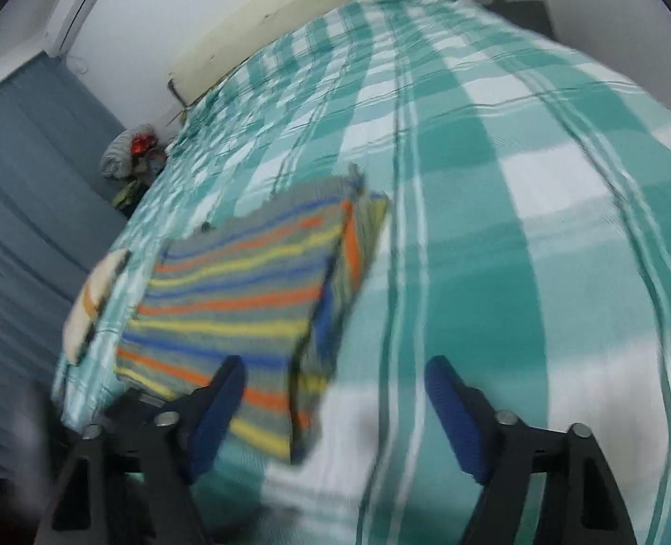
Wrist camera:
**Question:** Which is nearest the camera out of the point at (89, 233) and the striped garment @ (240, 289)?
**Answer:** striped garment @ (240, 289)

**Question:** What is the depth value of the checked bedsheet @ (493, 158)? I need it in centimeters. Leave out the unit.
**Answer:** 20.5

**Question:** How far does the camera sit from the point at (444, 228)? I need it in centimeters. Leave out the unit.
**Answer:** 19.8

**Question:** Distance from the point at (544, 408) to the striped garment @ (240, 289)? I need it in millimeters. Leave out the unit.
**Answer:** 277

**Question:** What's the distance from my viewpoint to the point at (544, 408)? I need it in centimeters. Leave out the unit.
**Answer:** 10.2

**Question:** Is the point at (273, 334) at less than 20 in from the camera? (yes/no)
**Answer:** yes

